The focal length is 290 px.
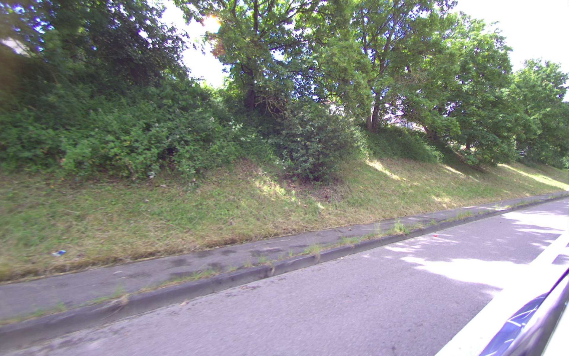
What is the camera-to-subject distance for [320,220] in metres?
7.79

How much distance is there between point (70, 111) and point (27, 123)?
100 centimetres

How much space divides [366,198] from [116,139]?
8.08m

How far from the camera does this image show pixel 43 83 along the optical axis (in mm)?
7212

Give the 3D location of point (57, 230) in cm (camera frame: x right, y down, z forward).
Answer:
(-367, 88, 483)

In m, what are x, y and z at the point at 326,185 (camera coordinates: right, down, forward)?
(1.66, 0.39, 10.62)

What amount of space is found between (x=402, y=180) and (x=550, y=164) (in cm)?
5244

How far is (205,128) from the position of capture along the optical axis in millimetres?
9023

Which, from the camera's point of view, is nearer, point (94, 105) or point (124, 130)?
point (124, 130)

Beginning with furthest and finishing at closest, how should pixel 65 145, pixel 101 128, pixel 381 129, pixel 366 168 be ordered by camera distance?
pixel 381 129 > pixel 366 168 > pixel 101 128 > pixel 65 145

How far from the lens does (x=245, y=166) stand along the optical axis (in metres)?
9.81

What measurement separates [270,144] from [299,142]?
1.40 metres

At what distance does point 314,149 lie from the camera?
396 inches

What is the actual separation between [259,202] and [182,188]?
203 centimetres

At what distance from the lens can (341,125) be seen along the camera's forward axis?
11.1 m

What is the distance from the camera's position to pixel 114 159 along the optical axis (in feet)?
23.2

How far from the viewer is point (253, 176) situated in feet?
30.9

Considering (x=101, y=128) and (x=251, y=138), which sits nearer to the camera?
(x=101, y=128)

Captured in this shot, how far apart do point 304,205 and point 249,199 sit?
1788 mm

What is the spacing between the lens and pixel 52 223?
5031mm

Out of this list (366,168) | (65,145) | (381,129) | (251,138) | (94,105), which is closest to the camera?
(65,145)

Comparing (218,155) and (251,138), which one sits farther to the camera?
(251,138)

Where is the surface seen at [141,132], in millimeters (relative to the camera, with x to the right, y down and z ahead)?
(-3524, -1019, 7439)
